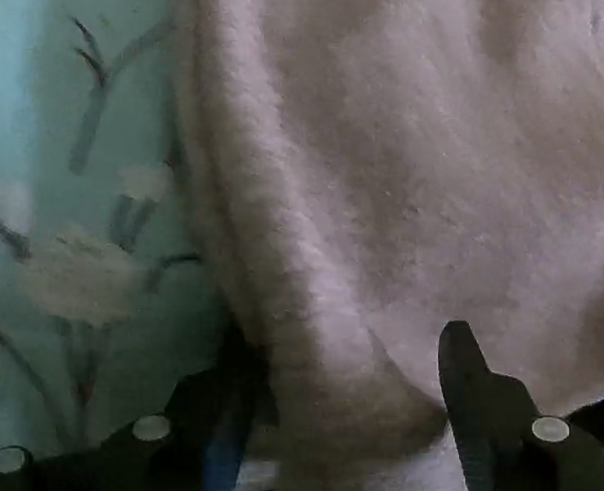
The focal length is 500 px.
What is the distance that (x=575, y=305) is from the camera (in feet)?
0.50

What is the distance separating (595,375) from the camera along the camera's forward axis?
144 millimetres

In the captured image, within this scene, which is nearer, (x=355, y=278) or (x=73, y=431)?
(x=73, y=431)

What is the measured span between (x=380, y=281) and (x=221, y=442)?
2.53 inches

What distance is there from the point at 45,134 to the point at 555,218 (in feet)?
0.52

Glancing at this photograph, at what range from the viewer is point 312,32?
144 mm

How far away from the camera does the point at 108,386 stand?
99 mm

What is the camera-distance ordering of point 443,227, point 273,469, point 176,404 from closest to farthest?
point 176,404 → point 273,469 → point 443,227

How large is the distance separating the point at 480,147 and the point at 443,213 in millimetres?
33

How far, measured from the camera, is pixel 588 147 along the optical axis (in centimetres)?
18.2

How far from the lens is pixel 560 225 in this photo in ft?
0.52

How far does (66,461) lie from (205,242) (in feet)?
0.19

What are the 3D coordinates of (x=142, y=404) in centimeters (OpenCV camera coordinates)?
(-3.5, 3.4, 10.2)

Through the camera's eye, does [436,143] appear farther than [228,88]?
Yes

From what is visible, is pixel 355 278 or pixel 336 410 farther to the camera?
pixel 355 278

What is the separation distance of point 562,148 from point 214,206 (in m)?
0.14

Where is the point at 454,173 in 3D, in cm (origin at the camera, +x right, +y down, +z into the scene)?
(4.7, -2.2, 14.9)

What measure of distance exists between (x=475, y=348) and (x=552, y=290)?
2.66 inches

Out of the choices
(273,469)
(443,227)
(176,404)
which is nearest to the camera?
(176,404)

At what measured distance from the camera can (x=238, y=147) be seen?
4.36 inches

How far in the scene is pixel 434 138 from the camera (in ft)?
0.50

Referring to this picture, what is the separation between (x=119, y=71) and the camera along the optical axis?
116 mm

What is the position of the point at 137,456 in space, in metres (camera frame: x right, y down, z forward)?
(-0.026, 0.033, 0.072)
